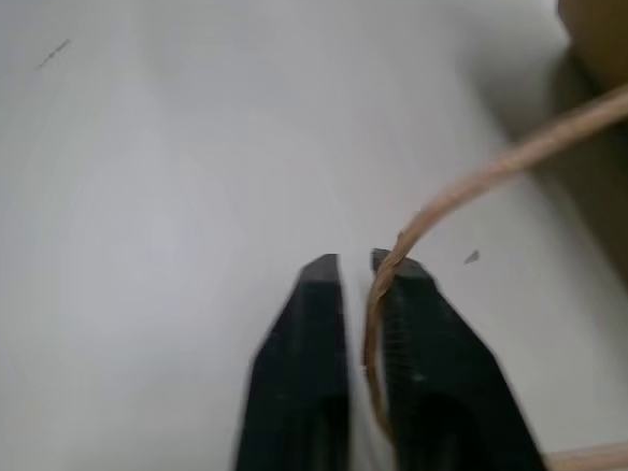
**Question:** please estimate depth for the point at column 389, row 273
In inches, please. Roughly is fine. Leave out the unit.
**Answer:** 3

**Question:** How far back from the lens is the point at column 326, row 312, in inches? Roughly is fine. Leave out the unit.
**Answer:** 3

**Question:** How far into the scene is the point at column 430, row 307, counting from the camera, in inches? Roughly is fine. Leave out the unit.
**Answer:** 3

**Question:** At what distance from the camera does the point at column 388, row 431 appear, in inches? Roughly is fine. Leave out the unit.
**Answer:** 3

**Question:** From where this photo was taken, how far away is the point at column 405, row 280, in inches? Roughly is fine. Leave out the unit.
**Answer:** 3

